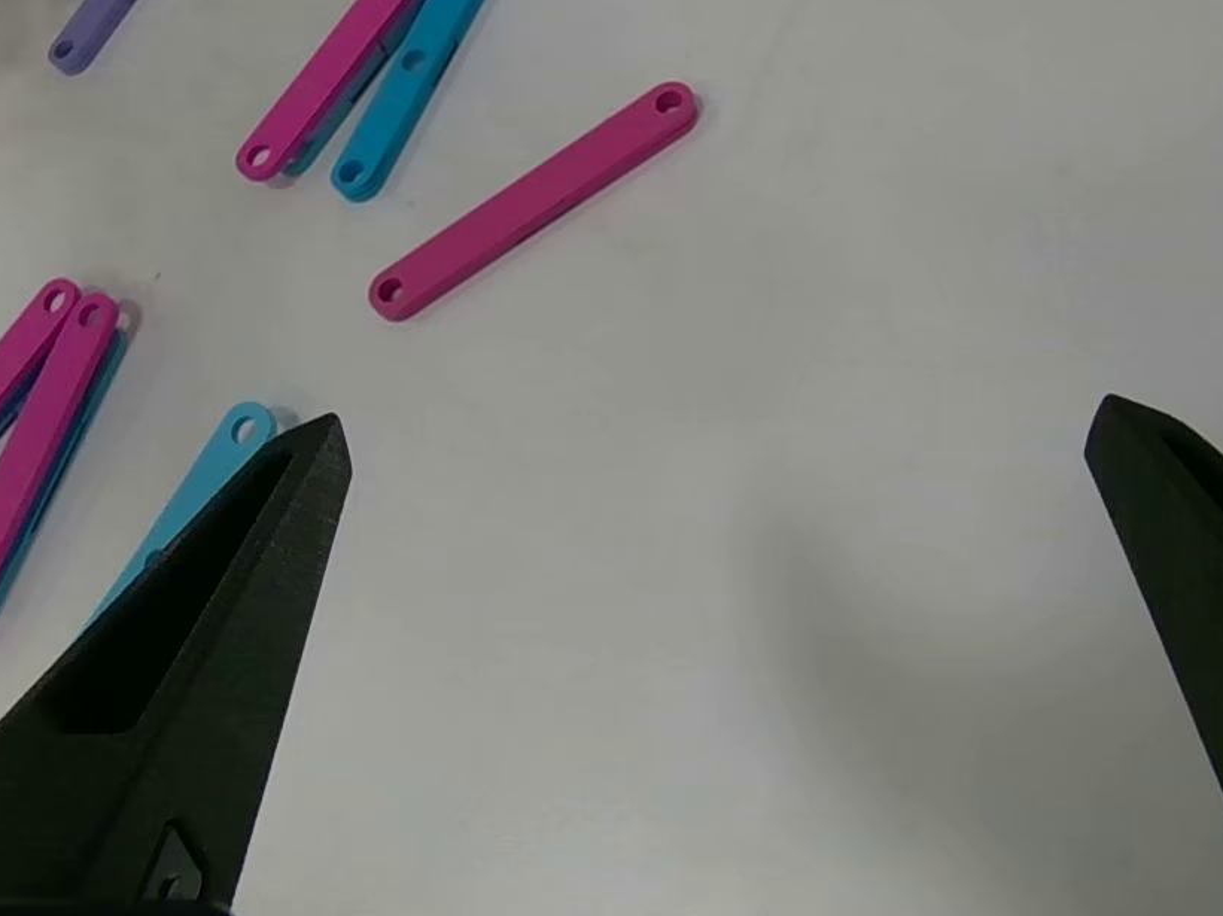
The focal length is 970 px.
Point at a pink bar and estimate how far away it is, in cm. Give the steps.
Position in the image: (647, 125)
Edges: (374, 308), (693, 95)
Apparent size = sqrt((693 - 374)^2 + (308 - 95)^2) = 384 px
True size: about 12.8 cm
Depth = focal length * true size / apparent size = 970 * 12.8 / 384 = 32.3 cm
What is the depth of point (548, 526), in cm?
28.8
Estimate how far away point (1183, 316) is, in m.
0.263
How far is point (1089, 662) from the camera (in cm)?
23.9
